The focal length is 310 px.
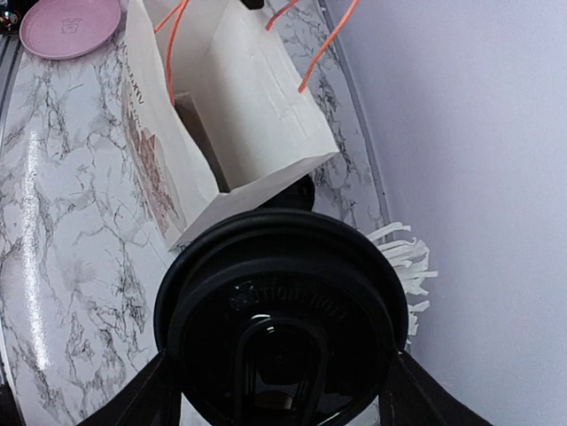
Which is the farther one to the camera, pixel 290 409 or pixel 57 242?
pixel 57 242

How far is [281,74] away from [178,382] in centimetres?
25.9

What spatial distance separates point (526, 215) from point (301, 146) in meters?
0.399

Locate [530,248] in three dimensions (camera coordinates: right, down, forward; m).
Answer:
(0.408, 0.061, 0.371)

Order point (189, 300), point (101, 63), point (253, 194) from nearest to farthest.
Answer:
point (189, 300), point (253, 194), point (101, 63)

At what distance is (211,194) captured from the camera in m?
0.198

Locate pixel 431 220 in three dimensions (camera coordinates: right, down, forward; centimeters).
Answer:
(30.8, 1.9, 55.2)

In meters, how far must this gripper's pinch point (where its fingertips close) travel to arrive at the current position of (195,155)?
0.142

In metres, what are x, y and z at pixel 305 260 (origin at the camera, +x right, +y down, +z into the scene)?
(0.008, 0.013, 0.079)

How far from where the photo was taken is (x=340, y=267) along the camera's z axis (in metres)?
0.081

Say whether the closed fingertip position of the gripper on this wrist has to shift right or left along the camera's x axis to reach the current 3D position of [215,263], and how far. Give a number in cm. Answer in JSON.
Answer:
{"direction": "left", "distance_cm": 1.8}

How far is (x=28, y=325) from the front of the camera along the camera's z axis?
0.994 ft

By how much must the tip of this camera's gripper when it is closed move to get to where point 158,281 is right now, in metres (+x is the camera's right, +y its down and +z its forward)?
(-0.168, 0.049, 0.310)

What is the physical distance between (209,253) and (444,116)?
56.8cm

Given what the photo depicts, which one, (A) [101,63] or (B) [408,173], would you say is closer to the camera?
(A) [101,63]

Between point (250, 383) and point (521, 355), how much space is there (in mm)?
550

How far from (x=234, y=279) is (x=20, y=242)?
0.426 m

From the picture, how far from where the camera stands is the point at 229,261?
0.269 ft

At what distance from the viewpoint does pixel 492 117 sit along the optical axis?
41.7cm

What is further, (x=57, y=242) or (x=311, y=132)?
(x=57, y=242)

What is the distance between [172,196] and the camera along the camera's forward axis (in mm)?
266

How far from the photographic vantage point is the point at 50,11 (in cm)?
39.1

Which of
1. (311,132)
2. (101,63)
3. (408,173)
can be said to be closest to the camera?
(311,132)

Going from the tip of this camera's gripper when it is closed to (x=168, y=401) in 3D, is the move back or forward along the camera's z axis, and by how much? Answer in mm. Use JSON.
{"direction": "back", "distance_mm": 25}

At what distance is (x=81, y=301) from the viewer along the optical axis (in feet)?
1.143

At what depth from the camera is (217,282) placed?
78mm

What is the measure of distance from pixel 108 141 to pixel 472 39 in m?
0.652
